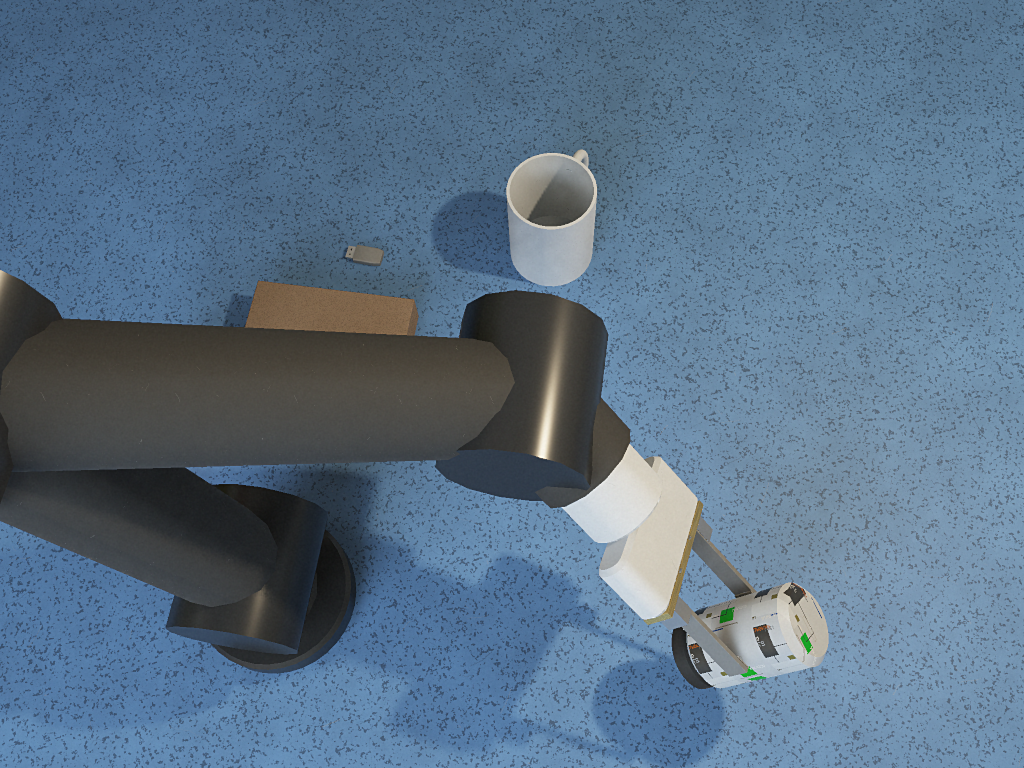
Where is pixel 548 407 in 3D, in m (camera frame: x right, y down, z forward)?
(0.024, 0.015, 0.657)

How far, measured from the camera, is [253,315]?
101.2 centimetres

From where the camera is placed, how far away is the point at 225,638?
0.807 metres

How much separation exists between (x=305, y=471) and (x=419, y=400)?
401 millimetres

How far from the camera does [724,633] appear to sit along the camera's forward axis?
77.0 cm

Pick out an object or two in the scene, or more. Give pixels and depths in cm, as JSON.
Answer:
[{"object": "plug", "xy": [365, 255], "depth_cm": 107.2}, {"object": "jar", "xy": [756, 637], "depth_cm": 75.0}]

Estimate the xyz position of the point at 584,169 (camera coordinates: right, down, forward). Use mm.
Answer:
(71, -211, 982)

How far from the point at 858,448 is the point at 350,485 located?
498 millimetres

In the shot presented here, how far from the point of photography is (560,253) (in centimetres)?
99.8

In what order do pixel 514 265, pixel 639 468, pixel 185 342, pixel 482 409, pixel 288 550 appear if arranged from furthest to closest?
pixel 514 265, pixel 288 550, pixel 639 468, pixel 482 409, pixel 185 342

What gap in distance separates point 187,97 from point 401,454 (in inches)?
28.65

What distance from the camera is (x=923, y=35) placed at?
1173 millimetres

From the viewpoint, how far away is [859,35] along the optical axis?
3.858 ft

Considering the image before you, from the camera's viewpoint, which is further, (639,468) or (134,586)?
(134,586)

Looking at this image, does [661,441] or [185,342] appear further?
[661,441]

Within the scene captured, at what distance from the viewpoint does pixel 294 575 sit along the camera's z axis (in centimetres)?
80.8

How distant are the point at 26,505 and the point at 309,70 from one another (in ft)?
2.512

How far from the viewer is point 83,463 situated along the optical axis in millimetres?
534
